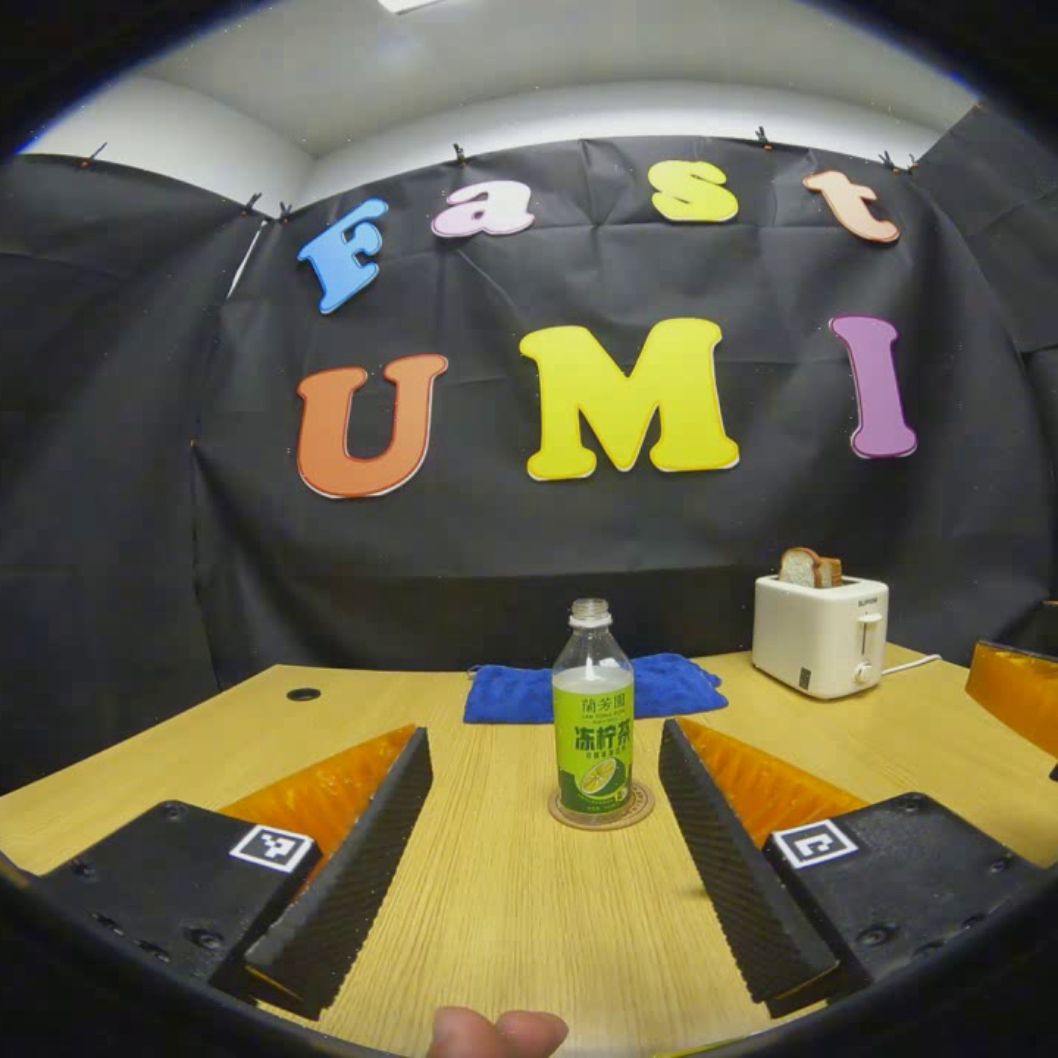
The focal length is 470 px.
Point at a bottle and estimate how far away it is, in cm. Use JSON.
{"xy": [594, 713], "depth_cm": 28.5}
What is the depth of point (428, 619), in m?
0.716
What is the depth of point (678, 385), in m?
0.698
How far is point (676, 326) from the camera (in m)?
0.704
